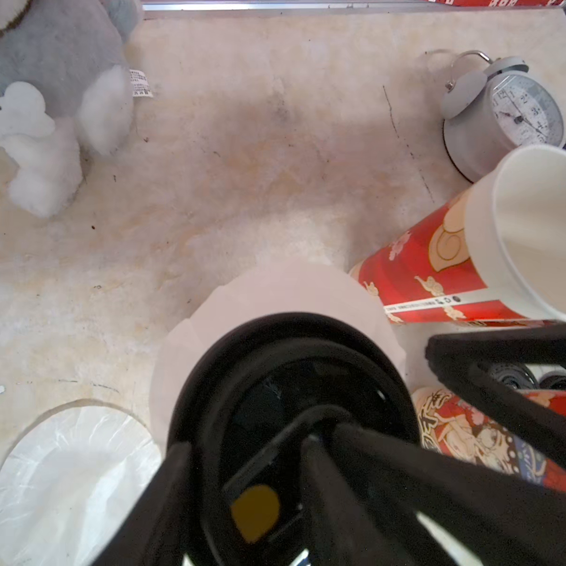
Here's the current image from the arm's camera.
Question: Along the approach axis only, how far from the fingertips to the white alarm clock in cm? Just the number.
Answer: 31.6

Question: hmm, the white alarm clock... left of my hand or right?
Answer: right

